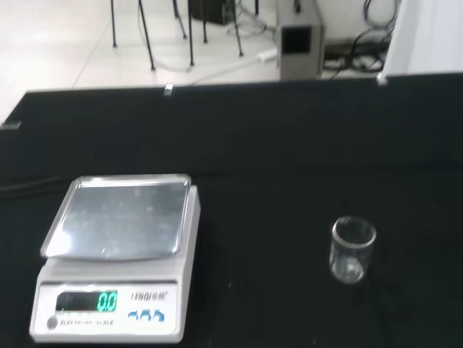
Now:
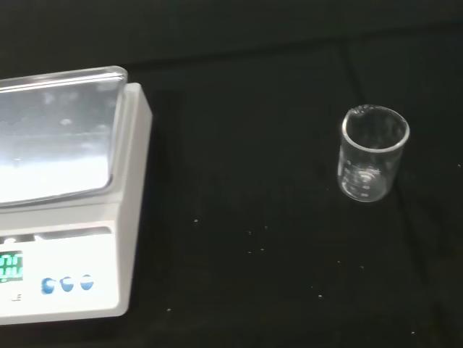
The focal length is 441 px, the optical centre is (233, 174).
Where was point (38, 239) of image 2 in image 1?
[129, 284]
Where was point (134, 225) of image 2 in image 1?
[188, 283]
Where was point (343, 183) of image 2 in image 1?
[333, 268]
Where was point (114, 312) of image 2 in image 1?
[174, 339]
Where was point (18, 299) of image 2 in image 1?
[110, 324]
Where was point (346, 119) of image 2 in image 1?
[335, 224]
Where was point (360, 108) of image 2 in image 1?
[345, 217]
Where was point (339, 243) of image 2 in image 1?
[328, 308]
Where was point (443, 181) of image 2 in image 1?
[401, 273]
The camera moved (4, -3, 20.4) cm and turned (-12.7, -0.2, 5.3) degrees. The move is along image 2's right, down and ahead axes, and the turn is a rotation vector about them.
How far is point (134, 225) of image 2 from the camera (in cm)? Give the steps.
Match in image 1: (188, 283)
Lens distortion: small
Without the rotation = (188, 283) rotated by (12.7, 0.2, -5.3) degrees = (196, 187)
Parallax in x = 196 - 134 = 62 px
Pixels from centre = 196 - 233 = -37 px
Depth = (focal length * move right - pixels from centre * move ahead) / parallax = (441 * 4 - (-37) * 20.4) / 62 = (1764 - (-754.8)) / 62 = 2518.8 / 62 = 40.6 cm
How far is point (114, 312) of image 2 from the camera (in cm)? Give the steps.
Match in image 1: (174, 339)
Lens distortion: small
Without the rotation = (174, 339) rotated by (12.7, 0.2, -5.3) degrees = (189, 239)
Parallax in x = 189 - 114 = 75 px
Pixels from centre = 189 - 233 = -44 px
Depth = (focal length * move right - pixels from centre * move ahead) / parallax = (441 * 4 - (-44) * 20.4) / 75 = (1764 - (-897.6)) / 75 = 2661.6 / 75 = 35.5 cm
